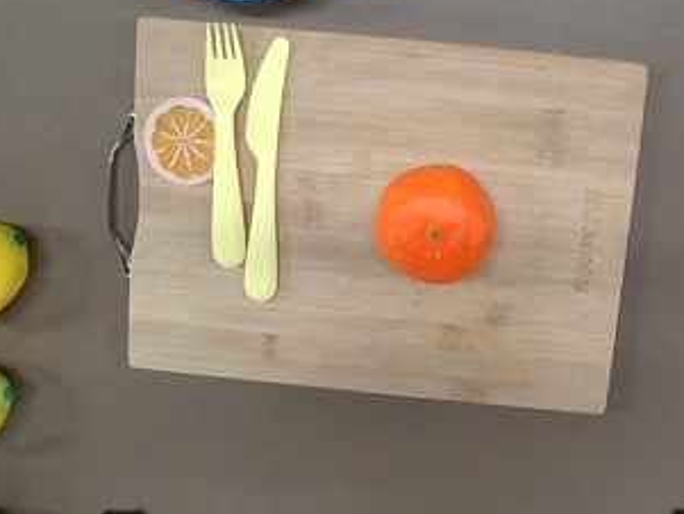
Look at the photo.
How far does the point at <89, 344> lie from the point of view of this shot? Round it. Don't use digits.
Sixty-five centimetres
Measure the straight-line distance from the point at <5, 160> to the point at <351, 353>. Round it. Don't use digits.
Twenty-seven centimetres
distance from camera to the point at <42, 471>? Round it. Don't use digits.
Sixty-eight centimetres
